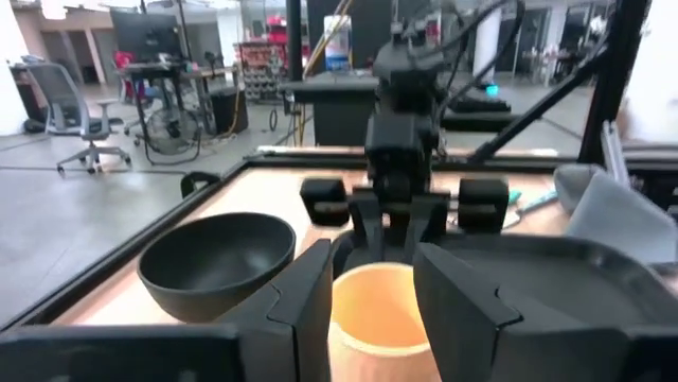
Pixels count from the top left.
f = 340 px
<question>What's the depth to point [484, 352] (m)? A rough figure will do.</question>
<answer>~0.06 m.</answer>
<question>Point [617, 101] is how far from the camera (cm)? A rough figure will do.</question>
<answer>~64 cm.</answer>
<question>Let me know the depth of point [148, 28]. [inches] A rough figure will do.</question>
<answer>~135 in.</answer>
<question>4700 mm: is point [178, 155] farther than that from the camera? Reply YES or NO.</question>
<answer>NO.</answer>
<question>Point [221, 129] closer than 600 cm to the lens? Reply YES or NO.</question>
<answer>YES.</answer>
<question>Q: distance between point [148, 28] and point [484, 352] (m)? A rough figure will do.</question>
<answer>~4.24 m.</answer>
